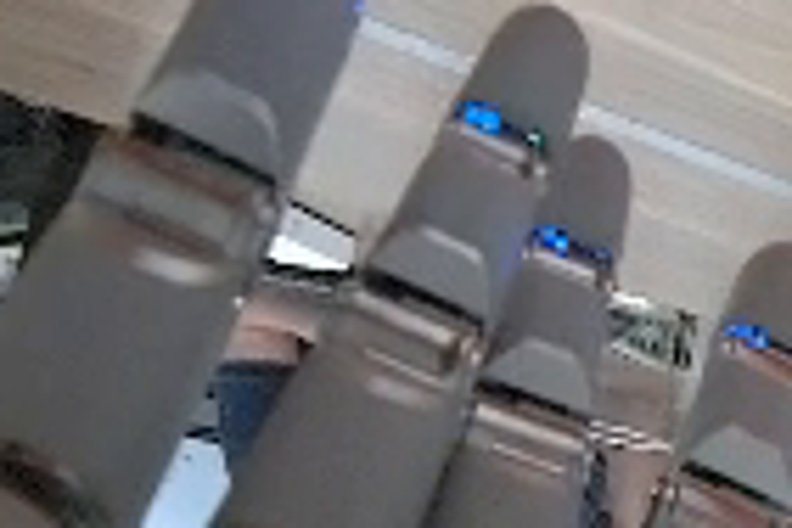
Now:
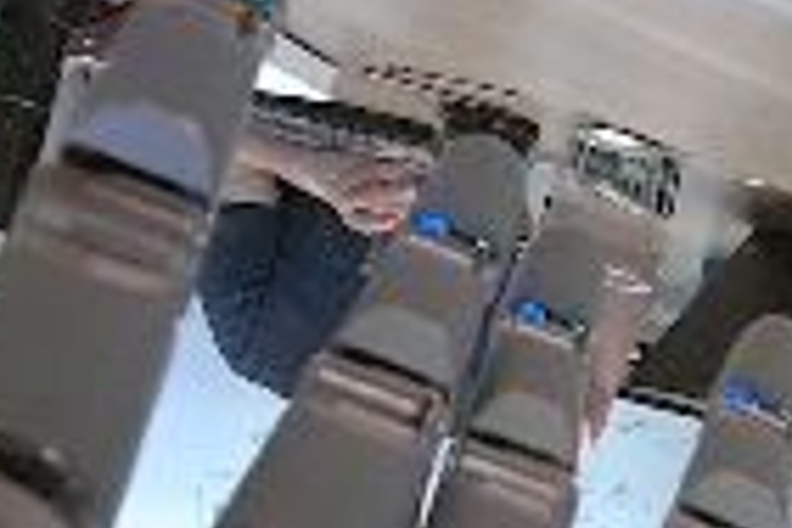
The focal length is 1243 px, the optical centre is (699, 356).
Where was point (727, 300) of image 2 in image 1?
hidden
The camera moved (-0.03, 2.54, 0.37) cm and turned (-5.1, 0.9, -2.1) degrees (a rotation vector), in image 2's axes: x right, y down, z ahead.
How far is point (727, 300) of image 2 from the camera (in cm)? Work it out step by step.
In image 1: hidden, so can't triangulate
Estimated depth: about 116.7 cm
